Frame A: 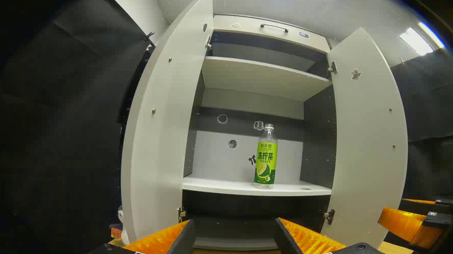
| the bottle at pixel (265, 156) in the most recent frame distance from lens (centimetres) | 42.2 |
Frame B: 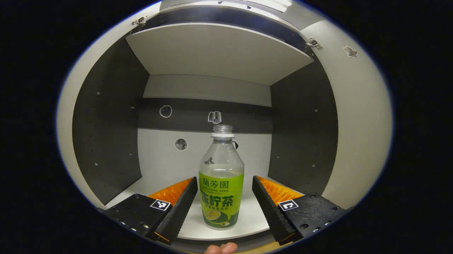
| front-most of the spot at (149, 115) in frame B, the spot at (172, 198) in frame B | spot at (172, 198) in frame B |
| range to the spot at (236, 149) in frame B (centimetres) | 35.1 |
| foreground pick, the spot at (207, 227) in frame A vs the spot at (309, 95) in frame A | spot at (207, 227) in frame A |
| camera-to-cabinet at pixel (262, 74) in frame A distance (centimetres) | 55.1 |
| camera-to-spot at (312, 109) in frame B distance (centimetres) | 21.1 |
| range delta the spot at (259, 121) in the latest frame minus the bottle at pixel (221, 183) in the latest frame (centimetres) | 25.9 |
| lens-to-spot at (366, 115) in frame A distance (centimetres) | 29.7 |
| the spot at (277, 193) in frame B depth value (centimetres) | 9.4 |
